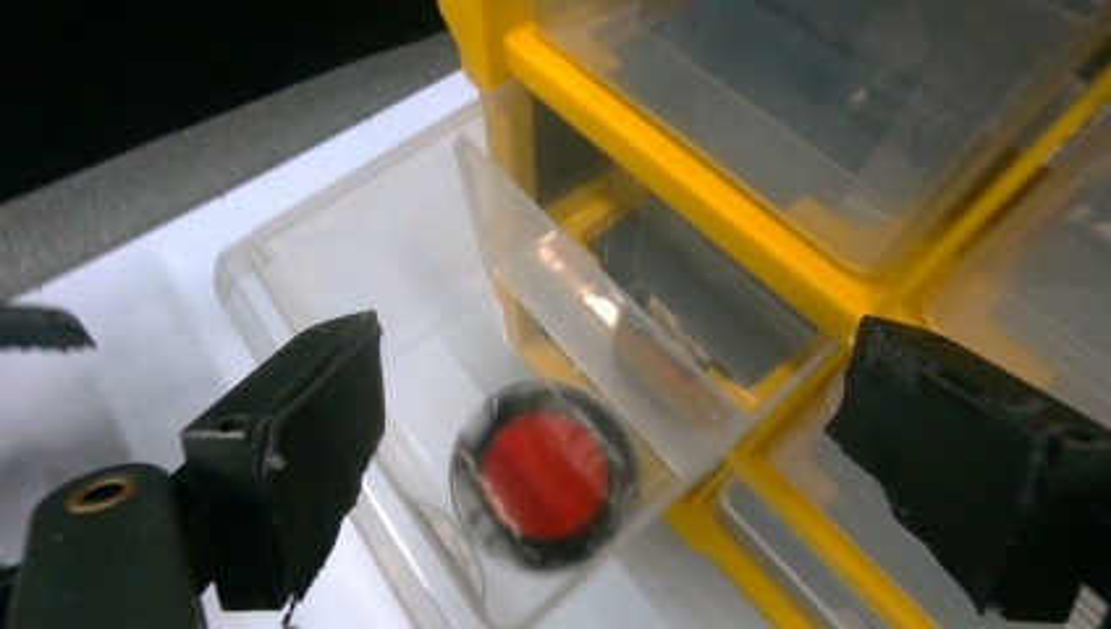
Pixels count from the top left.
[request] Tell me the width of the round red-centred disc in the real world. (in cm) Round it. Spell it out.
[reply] Four centimetres.
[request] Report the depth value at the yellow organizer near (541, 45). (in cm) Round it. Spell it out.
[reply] Sixteen centimetres.
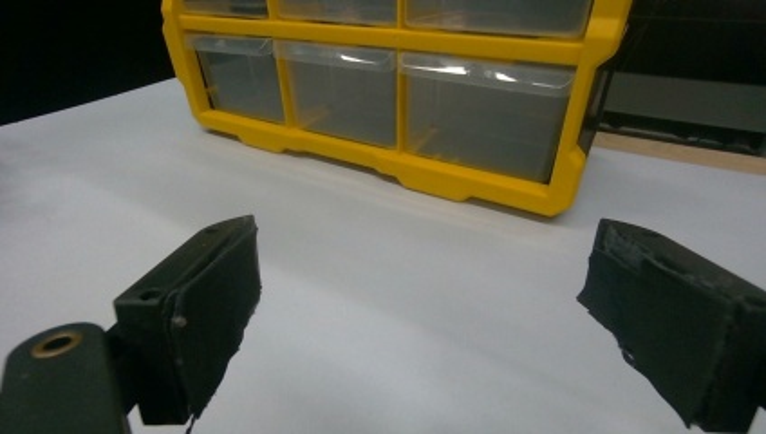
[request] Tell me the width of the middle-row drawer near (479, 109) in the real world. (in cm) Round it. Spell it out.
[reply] Eight centimetres.
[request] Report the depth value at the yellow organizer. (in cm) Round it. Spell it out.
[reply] Thirty centimetres.
